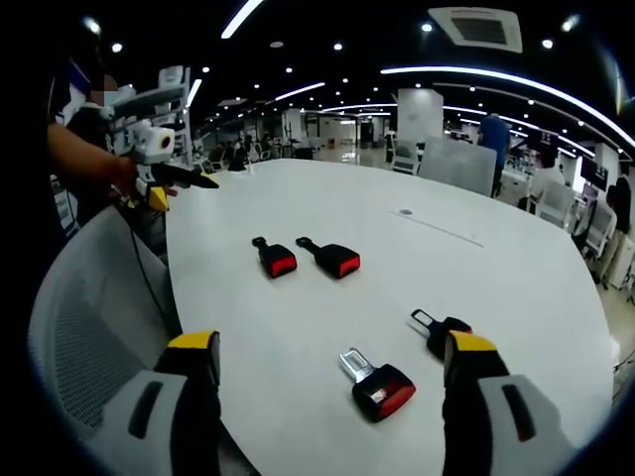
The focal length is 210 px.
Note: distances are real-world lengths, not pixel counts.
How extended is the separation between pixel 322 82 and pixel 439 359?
20.724 feet

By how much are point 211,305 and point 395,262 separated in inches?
12.62

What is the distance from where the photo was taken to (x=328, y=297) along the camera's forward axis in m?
0.299

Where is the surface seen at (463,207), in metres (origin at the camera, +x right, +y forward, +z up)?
(0.505, 0.640, 0.136)

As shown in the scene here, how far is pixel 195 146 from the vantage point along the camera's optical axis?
5.075 metres

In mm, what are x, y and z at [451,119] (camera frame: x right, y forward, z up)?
(3858, 4711, 3826)

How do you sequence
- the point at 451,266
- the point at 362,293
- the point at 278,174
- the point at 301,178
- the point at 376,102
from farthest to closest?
the point at 376,102 > the point at 278,174 > the point at 301,178 > the point at 451,266 > the point at 362,293

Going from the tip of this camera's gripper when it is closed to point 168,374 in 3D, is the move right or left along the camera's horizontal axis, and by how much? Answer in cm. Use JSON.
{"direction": "left", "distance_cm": 7.1}

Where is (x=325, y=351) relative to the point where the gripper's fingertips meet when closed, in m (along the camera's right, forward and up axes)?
(-0.003, 0.095, -0.061)

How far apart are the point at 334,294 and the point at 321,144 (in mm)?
6381

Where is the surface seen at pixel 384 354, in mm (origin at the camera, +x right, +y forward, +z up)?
(68, 212, -126)

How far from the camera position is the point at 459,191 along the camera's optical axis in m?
0.842

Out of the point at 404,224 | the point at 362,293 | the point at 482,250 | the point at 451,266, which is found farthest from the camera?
the point at 404,224

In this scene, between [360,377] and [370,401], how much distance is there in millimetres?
36

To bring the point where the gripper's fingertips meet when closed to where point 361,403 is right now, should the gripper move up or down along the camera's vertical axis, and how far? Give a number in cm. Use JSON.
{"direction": "down", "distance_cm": 8.3}

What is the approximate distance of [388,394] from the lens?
145 millimetres

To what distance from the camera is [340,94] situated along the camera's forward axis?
5258 mm

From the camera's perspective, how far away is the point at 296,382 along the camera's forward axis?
0.610 ft

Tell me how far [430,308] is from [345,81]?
618.5 centimetres

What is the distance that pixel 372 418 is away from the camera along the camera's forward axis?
0.478 ft

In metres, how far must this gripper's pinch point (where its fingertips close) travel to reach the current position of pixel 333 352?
0.113

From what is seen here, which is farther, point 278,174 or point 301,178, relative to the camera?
point 278,174

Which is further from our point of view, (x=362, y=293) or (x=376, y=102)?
(x=376, y=102)

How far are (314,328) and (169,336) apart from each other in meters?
0.227

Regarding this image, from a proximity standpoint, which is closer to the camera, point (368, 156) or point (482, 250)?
point (482, 250)

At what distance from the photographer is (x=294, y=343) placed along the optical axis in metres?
0.231

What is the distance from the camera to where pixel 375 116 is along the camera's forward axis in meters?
5.408
